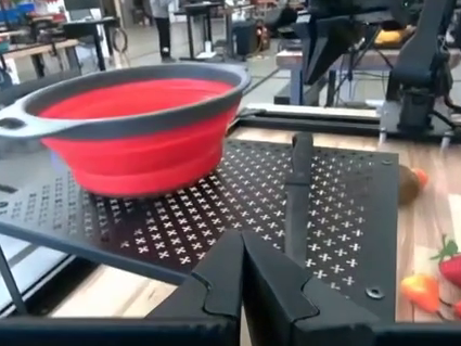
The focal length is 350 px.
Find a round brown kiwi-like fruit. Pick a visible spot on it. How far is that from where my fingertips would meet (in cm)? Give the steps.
Where the fingertips would meet: pixel (241, 253), depth: about 11.0 cm
Round brown kiwi-like fruit: pixel (410, 187), depth: about 48.7 cm
Ahead = object depth - fingertip depth = 48.7 - 11.0 = 37.7 cm
Right of the fingertips: about 27.1 cm
Down from the fingertips: about -2.6 cm
Distance = sqrt(ahead^2 + right^2 + down^2) = sqrt(37.7^2 + 27.1^2 + (-2.6)^2) = 46.5 cm
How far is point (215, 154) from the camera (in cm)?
30.3
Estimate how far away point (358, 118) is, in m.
0.785
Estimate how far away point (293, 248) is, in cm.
22.0
